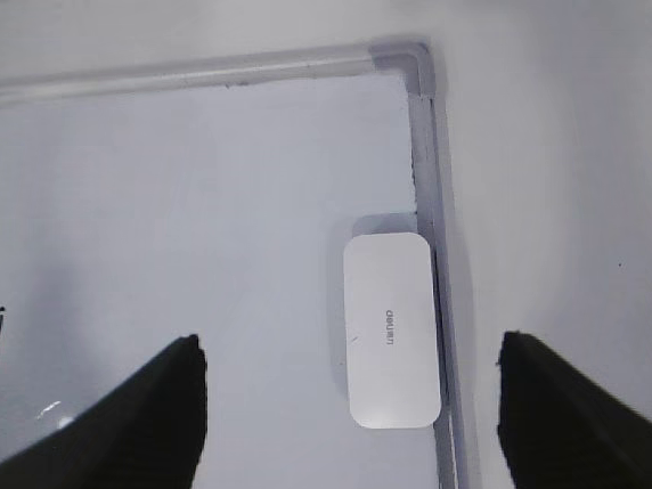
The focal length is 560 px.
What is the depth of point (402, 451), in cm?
39.7
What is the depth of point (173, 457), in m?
0.10
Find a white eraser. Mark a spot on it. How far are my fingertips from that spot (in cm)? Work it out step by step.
Where the fingertips would meet: pixel (350, 370), depth ≈ 12.1 cm
White eraser: pixel (392, 361), depth ≈ 38.5 cm
Forward = object depth - fingertip depth = 38.5 - 12.1 = 26.4 cm
Right of the fingertips ≈ 2.6 cm
Down from the fingertips ≈ 5.0 cm
Straight-line distance = √(forward² + right² + down²) = √(26.4² + 2.6² + 5.0²) = 27.0 cm
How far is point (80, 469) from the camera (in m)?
0.07
